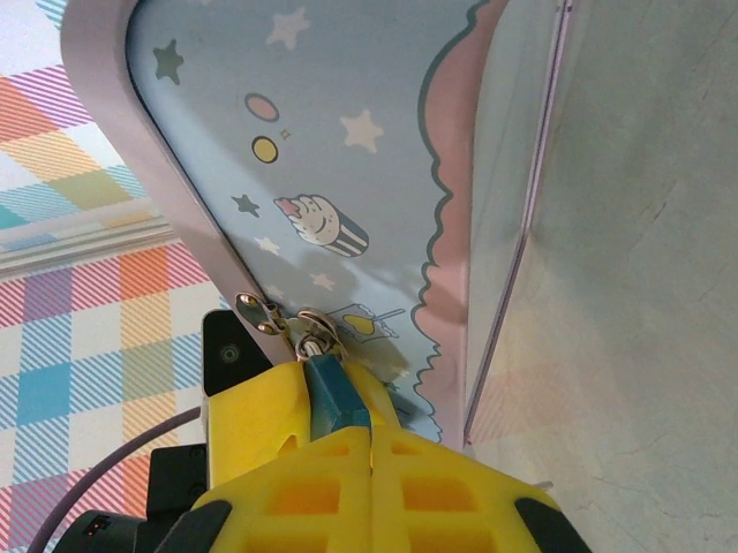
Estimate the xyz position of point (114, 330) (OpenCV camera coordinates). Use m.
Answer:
(-0.418, 0.087, 0.756)

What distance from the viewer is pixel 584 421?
225 mm

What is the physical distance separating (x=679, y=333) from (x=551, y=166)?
3.56 inches

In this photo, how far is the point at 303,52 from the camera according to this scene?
2.58 inches

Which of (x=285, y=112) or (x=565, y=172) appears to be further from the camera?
(x=565, y=172)

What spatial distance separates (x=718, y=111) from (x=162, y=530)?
0.202m

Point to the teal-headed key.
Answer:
(336, 398)

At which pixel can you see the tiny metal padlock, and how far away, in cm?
(313, 328), 12.5 cm

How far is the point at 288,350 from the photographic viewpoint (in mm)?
140

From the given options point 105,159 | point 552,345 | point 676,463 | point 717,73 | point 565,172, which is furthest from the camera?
point 105,159

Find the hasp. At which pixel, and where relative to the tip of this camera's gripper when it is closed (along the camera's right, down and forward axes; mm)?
(256, 312), offset (-32, -25, 35)

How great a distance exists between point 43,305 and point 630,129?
90.1cm

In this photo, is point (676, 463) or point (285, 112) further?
point (676, 463)

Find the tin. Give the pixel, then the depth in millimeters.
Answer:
(347, 151), 75 millimeters

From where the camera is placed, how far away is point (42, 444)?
694 mm

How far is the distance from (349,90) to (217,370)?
0.153 m

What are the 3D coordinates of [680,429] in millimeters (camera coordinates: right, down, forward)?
(106, 51, 150)

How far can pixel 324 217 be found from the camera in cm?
8.9

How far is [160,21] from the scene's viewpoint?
0.069m

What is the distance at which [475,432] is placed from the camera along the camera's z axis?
0.538 meters

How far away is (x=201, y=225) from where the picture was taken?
102mm
